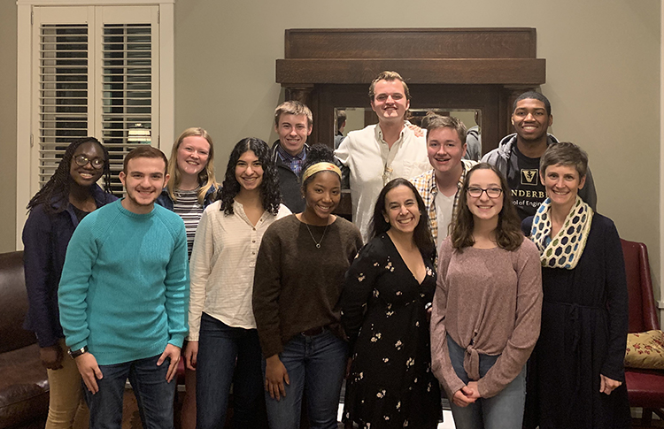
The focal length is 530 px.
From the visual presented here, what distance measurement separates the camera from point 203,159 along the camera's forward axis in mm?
2355

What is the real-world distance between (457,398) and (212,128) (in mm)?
2394

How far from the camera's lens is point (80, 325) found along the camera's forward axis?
5.84ft

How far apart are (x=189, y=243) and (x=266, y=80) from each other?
1.54 m

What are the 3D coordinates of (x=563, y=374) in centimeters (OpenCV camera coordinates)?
(80, 55, 184)

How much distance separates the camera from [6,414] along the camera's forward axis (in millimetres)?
2486

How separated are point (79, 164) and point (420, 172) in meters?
1.43

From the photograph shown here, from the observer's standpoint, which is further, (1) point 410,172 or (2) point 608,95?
(2) point 608,95

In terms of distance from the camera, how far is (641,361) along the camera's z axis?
277 centimetres

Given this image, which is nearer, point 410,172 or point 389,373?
point 389,373

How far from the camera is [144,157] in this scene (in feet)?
6.11

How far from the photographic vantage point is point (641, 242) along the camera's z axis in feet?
10.8

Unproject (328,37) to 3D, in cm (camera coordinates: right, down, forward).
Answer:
(-2, -112, 338)

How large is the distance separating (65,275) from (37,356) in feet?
4.83

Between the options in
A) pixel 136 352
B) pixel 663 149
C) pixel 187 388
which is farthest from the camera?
pixel 663 149

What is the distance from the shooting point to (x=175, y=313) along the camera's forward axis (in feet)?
6.41

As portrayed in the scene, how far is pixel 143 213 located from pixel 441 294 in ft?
3.58

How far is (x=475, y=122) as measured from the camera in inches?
135

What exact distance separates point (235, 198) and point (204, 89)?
1647 mm

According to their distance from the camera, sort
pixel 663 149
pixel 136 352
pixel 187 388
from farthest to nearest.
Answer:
pixel 663 149 > pixel 187 388 > pixel 136 352

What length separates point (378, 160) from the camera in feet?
8.16

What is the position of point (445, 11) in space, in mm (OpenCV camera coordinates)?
(716, -1276, 3354)

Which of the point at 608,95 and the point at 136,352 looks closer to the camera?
the point at 136,352
